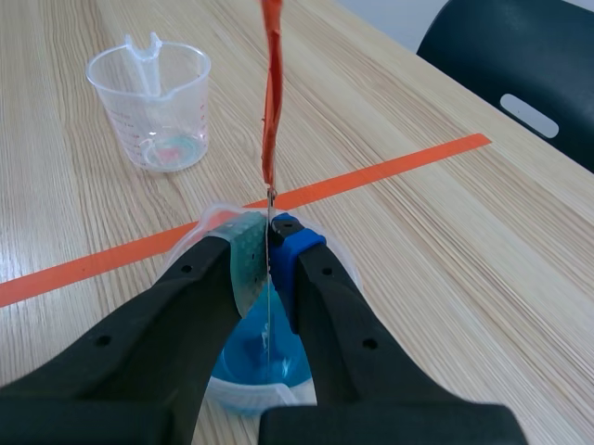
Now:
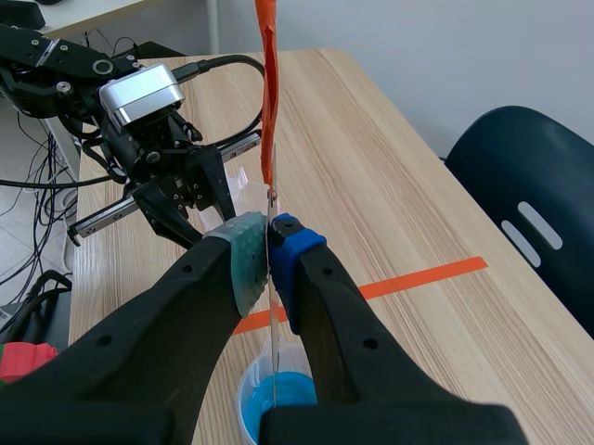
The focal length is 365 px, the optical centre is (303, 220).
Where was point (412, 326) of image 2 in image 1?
[416, 212]
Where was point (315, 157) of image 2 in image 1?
[259, 55]
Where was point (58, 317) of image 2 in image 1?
out of view
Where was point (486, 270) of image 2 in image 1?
[492, 146]
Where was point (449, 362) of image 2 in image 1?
[474, 247]
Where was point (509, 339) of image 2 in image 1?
[540, 213]
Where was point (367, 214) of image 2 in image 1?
[333, 103]
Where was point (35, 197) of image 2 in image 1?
out of view
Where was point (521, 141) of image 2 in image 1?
[497, 23]
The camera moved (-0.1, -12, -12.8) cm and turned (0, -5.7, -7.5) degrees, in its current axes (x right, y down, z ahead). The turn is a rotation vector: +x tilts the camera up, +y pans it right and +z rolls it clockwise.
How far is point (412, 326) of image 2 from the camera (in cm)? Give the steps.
Match in image 1: (416, 212)
Lens distortion: small
With the camera's turn undone = (416, 212) rotated by (0, 5.7, 7.5) degrees = (457, 230)
Shift in y = 230 - 326 = -96 px
Pixels from centre = 230 - 220 = 10 px
Depth = (focal length * move down - pixels from centre * move ahead) / shift = (365 * (-12) - 10 * (-12.8)) / (-96) = (-4380 - (-128)) / (-96) = -4252 / (-96) = 44.3 cm
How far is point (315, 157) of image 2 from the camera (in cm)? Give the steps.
Match in image 1: (259, 55)
Lens distortion: small
With the camera's turn undone = (259, 55) rotated by (0, 5.7, 7.5) degrees = (317, 54)
Shift in y = 54 - 157 = -103 px
Pixels from centre = 54 - 220 = -166 px
Depth = (focal length * move down - pixels from centre * move ahead) / shift = (365 * (-12) - (-166) * (-12.8)) / (-103) = (-4380 - 2124.8) / (-103) = -6504.8 / (-103) = 63.2 cm
